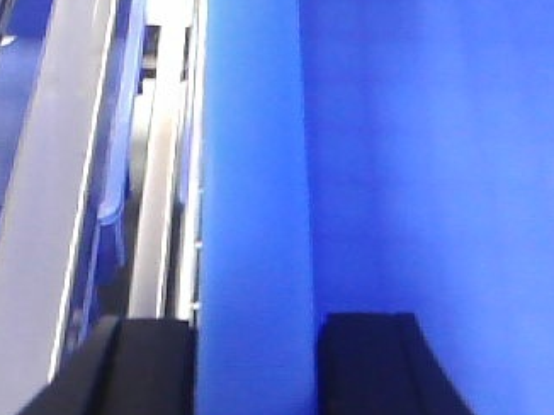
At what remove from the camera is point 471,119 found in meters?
0.312

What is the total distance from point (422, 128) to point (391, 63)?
2.9 centimetres

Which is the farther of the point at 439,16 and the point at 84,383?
the point at 439,16

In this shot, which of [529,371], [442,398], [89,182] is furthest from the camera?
[89,182]

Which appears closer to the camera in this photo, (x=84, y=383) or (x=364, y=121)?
(x=84, y=383)

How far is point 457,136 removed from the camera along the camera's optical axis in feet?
1.014

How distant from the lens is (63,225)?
0.384 meters

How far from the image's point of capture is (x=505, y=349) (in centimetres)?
27.3

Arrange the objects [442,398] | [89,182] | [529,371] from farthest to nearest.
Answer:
[89,182] → [529,371] → [442,398]

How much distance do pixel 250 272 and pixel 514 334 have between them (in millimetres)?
187

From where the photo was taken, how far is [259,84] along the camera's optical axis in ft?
0.417

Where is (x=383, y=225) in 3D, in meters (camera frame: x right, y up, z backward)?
(0.036, -0.006, -0.289)

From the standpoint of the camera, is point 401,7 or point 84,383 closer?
point 84,383

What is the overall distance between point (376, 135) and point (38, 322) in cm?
15.9

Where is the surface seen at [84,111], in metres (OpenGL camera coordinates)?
(-0.100, 0.049, -0.428)

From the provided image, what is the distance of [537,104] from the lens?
0.314 m

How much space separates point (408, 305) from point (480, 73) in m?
0.094

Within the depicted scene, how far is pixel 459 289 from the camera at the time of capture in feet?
0.895

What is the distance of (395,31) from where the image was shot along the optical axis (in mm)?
325

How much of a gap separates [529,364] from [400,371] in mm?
190

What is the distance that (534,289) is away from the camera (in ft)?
0.918

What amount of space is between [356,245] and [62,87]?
212 millimetres

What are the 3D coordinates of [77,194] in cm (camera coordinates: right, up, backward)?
(-9.5, 0.6, -39.6)
